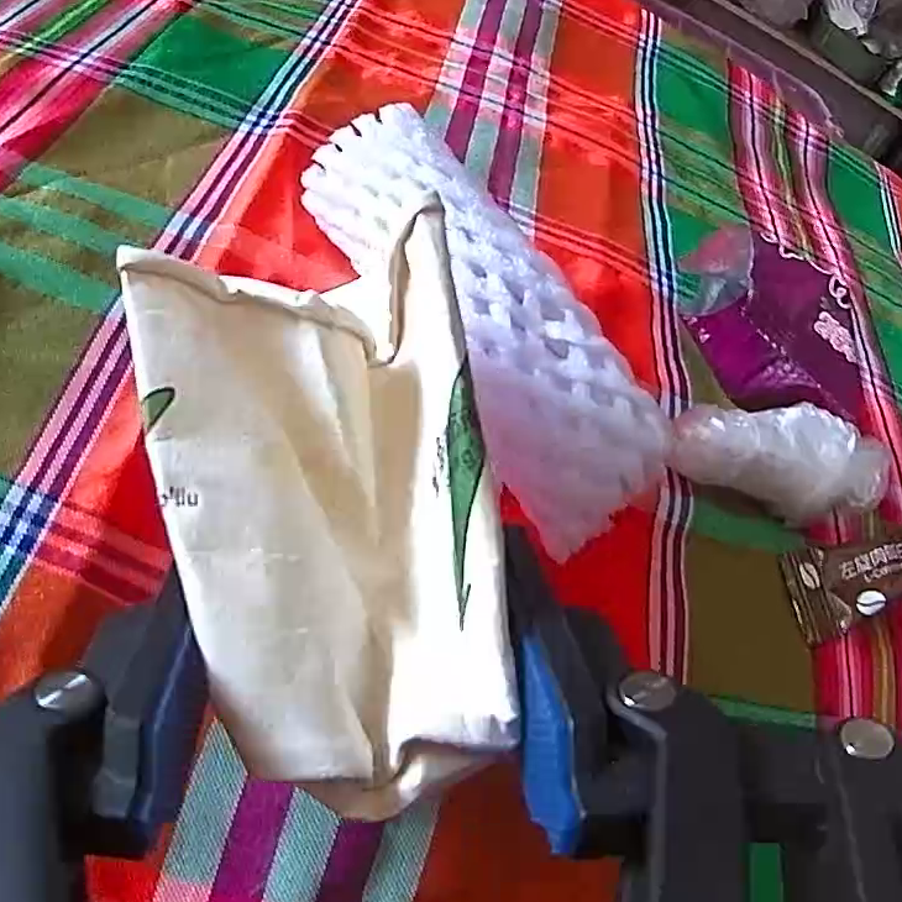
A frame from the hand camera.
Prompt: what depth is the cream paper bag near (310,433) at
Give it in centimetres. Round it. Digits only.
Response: 11

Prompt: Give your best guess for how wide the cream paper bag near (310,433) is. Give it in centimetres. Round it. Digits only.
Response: 4

